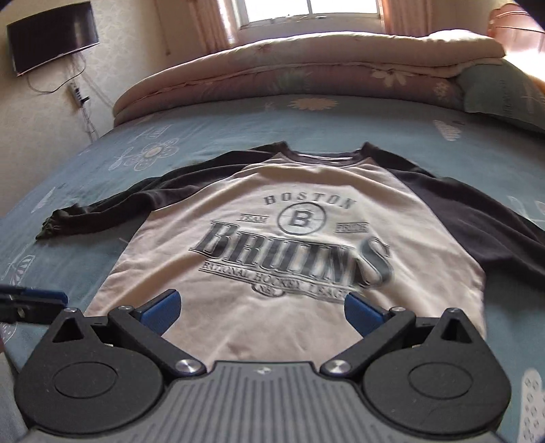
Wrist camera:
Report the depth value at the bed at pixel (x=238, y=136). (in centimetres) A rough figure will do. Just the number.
56
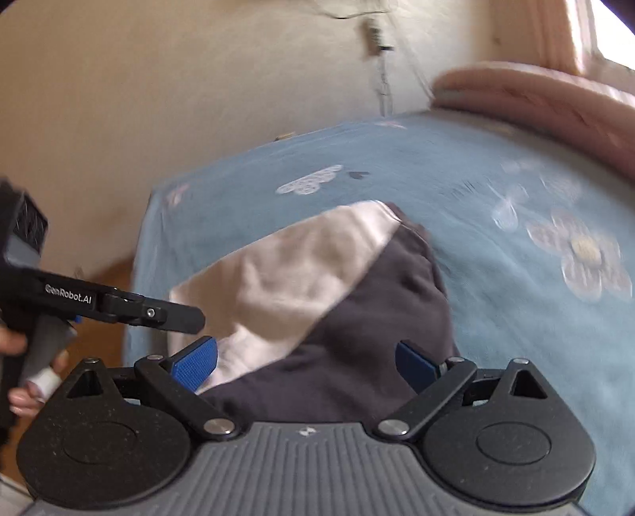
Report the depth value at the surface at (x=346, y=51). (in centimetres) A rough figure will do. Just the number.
115
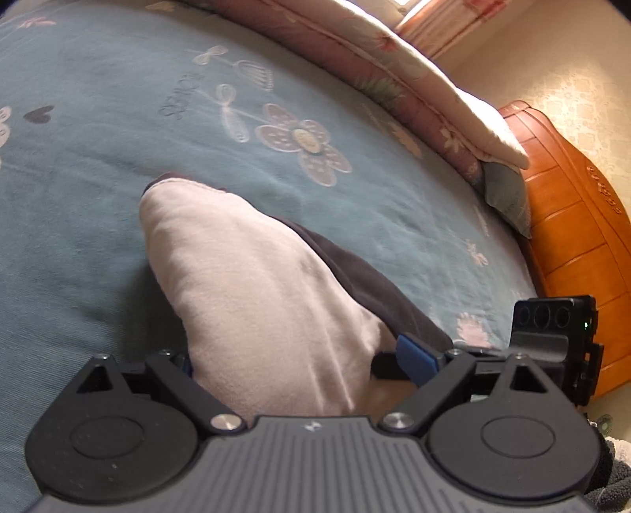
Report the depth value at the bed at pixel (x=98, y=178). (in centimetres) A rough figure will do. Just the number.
21
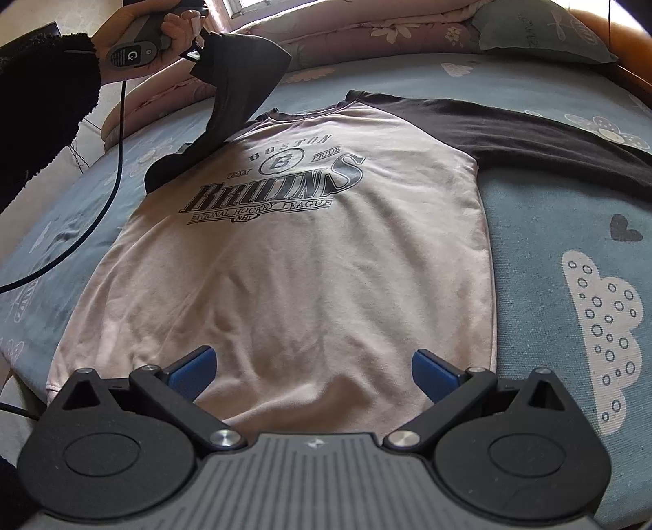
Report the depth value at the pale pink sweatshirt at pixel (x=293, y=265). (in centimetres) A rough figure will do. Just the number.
23
